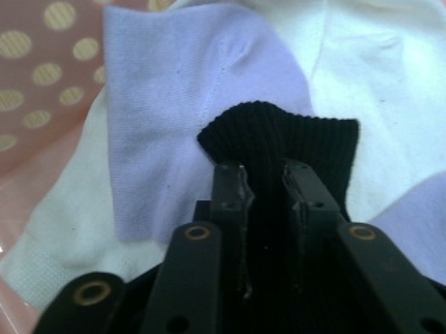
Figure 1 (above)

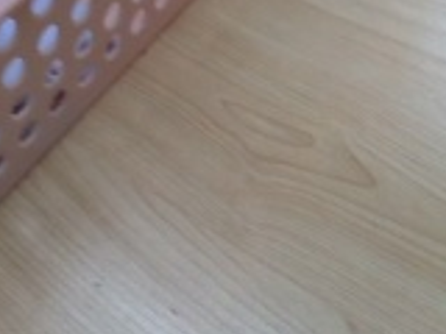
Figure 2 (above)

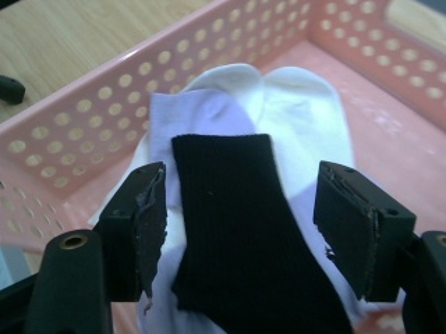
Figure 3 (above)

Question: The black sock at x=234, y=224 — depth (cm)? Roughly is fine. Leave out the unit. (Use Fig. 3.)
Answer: 18

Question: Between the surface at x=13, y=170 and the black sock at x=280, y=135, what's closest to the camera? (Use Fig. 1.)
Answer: black sock at x=280, y=135

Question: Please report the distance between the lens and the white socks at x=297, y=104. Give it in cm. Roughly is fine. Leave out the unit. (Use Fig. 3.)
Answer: 25

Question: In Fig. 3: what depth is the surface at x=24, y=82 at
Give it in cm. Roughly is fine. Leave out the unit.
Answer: 29

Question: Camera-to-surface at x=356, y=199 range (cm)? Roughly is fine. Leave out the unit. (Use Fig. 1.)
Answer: 12

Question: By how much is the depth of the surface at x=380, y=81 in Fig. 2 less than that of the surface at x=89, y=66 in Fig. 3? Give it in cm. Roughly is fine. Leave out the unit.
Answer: 5

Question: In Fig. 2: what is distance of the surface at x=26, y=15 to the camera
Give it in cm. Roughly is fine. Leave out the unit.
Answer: 15

